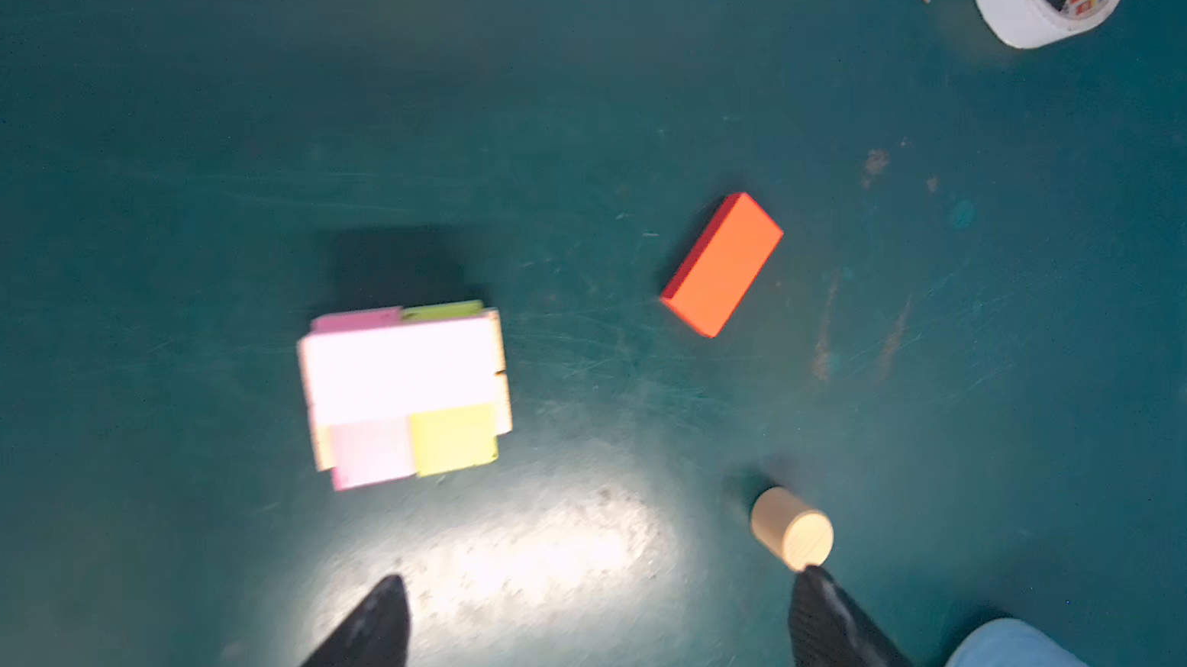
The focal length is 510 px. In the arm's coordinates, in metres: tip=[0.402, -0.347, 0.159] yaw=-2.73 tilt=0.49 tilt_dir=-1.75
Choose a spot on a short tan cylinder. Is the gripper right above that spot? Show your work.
Short tan cylinder: pixel (791, 526)
Where the gripper would land: (508, 396)
Error right in the picture ≈ 0.134 m
Error up in the picture ≈ -0.066 m
Picture right, in the arm's axes = (cos(yaw), sin(yaw)) = (cos(-2.73), sin(-2.73)) = (-0.916, -0.400)
Picture up, in the arm's axes = (-sin(yaw), cos(yaw)) = (0.400, -0.916)
Move = error right × picture right + error up × picture up = 0.134 × (-0.916, -0.400) + (-0.066) × (0.400, -0.916) = (-0.149, 0.007) m
Goal = tip + move = (0.402, -0.347) + (-0.149, 0.007) = (0.253, -0.340) m
Length of the move = √((-0.149)² + 0.007²) = 0.149 m
Lined up (within 0.02 m)? 0.149 ≥ 0.02, so no
